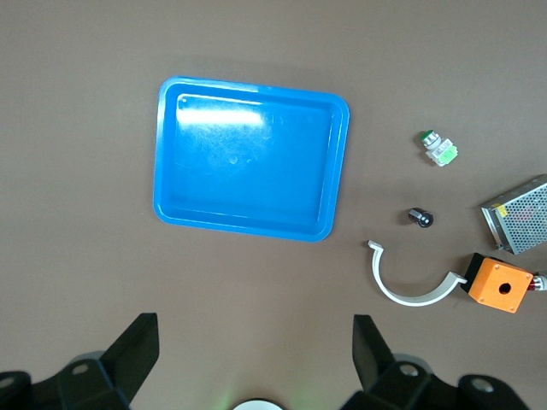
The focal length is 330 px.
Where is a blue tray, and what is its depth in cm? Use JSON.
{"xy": [249, 154], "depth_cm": 61.4}
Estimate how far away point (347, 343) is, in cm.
67.9
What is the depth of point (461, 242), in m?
0.631
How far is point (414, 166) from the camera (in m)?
0.607
